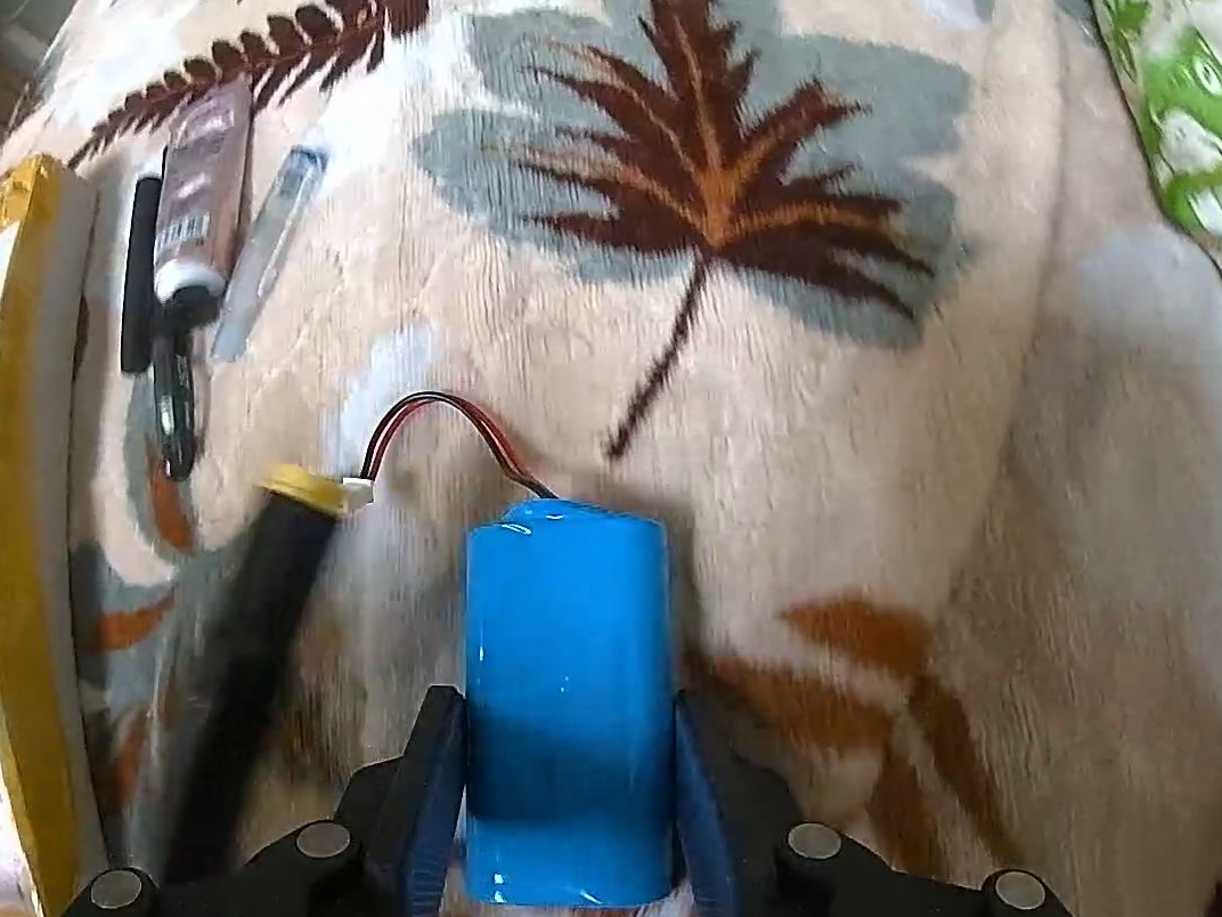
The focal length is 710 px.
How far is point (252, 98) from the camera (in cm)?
19.7
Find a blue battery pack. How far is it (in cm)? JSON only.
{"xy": [568, 629], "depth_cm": 11.2}
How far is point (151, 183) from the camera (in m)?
0.200
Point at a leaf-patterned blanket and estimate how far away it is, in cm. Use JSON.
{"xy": [719, 130], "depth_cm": 13.5}
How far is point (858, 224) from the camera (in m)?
0.121
